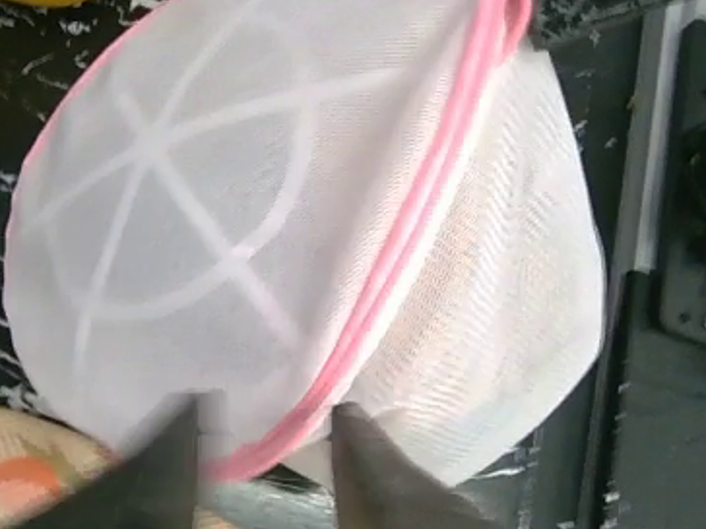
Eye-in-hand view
[request] Estimate the camera's range to the spot at pixel (427,43). Roughly is fine.
[reply] 17 centimeters
[request] The spot at pixel (648,376) or the spot at pixel (183,429), farther from camera?
[reply] The spot at pixel (648,376)
[request] How distant is the spot at pixel (385,35) from the spot at pixel (427,43)? Roughly is fine.
[reply] 1 centimeter
[request] How far back from the lens is the spot at pixel (385,35)? Roughly is fine.
[reply] 18 centimeters
[request] What's the camera's distance to the spot at pixel (406,413)? Roughly is fine.
[reply] 17 centimeters
[request] Could you work out the distance between the spot at pixel (82,43) and the spot at pixel (648,376)? Roughly is fine.
[reply] 33 centimeters
